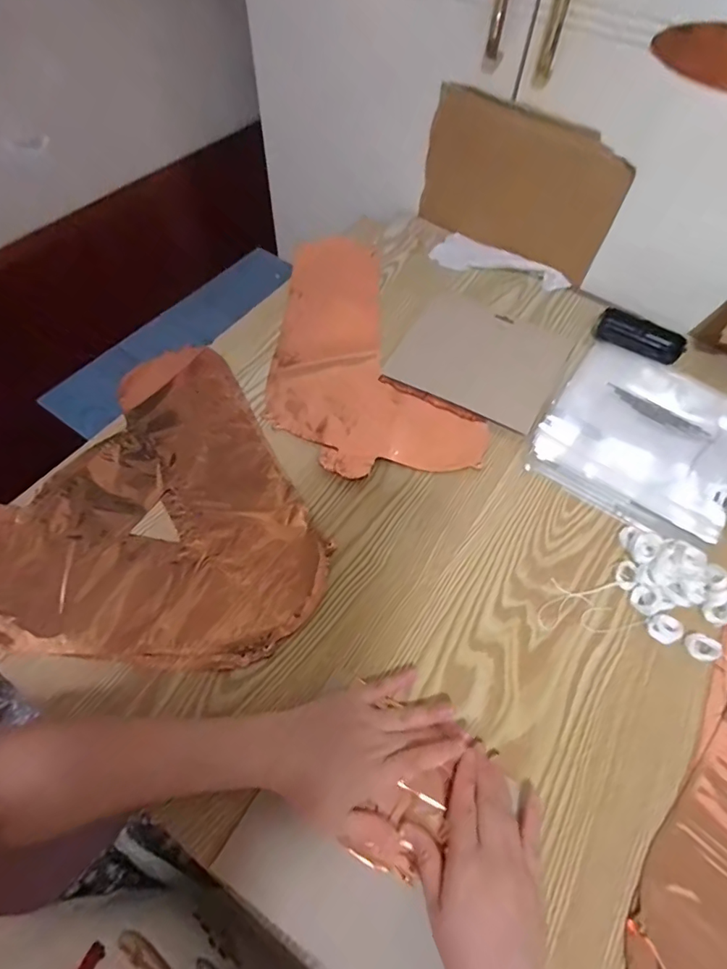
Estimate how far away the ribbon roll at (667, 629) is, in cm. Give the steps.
Endpoints: (646, 629), (683, 629)
Real size ≈ 3.4 cm
Apparent size = 683 − 646 = 37 px
Focal length ≈ 480 px
Depth = focal length × real size / apparent size = 480 × 3.4 / 37 = 44.1 cm
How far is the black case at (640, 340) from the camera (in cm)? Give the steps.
Endpoints: (598, 321), (683, 352)
Real size ≈ 12.2 cm
Apparent size = √((683 − 598)² + (352 − 321)²) = 90 px
Depth = focal length × real size / apparent size = 480 × 12.2 / 90 = 65.1 cm
